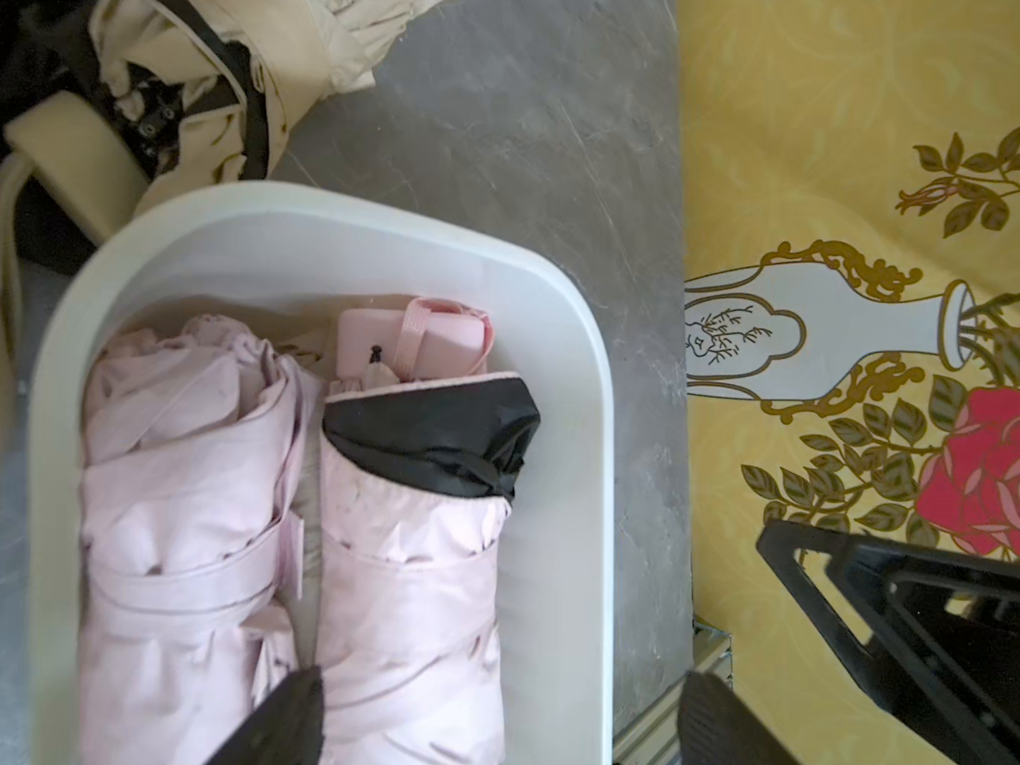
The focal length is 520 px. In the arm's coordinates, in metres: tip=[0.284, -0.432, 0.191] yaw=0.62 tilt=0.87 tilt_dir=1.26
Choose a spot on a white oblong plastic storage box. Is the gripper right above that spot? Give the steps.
White oblong plastic storage box: pixel (274, 248)
Going straight down, the gripper lands at: (276, 571)
Offset right in the image ≈ -0.015 m
Offset up in the image ≈ 0.088 m
Image right, in the arm's axes = (cos(yaw), sin(yaw)) = (cos(0.62), sin(0.62)) = (0.814, 0.581)
Image up, in the arm's axes = (-sin(yaw), cos(yaw)) = (-0.581, 0.814)
Move = offset right * image right + offset up * image up = -0.015 * (0.814, 0.581) + 0.088 * (-0.581, 0.814) = (-0.063, 0.063) m
Target = tip + move = (0.284, -0.432) + (-0.063, 0.063) = (0.221, -0.369) m
Distance to move = sqrt((-0.063)^2 + 0.063^2) = 0.089 m
Lined up (within 0.02 m)? 0.089 >= 0.02, so no
